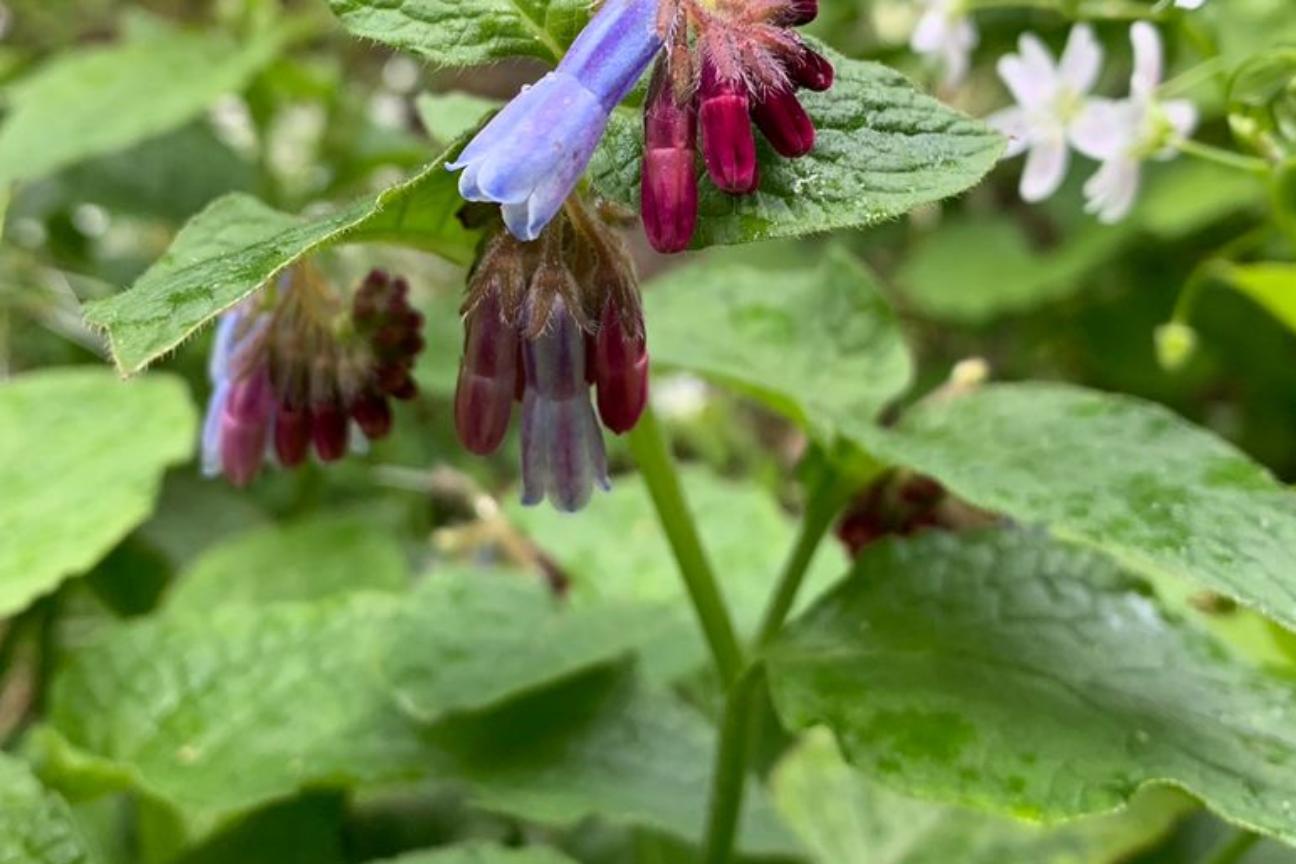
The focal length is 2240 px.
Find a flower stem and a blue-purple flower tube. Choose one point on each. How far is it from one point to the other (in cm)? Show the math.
Flower stem: at (685, 546), depth ~ 15.9 cm
Blue-purple flower tube: at (559, 116), depth ~ 12.5 cm
Difference across the image ~ 2.9 cm
Depth difference = 15.9 - 12.5 = 3.4 cm
Distance = sqrt(difference across the image**2 + depth difference**2) = sqrt(2.9**2 + 3.4**2) = 4.5 cm
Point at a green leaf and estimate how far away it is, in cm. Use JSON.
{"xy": [1132, 494], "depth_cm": 13.9}
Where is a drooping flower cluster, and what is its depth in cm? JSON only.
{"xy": [684, 99], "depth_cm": 12.9}
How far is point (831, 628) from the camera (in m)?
0.158
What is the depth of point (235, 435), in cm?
16.2
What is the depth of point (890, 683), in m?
0.149
